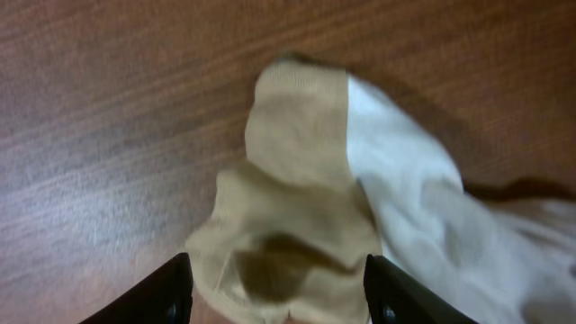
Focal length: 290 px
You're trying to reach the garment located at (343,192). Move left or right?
right
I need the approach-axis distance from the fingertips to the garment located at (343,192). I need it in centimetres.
3.4
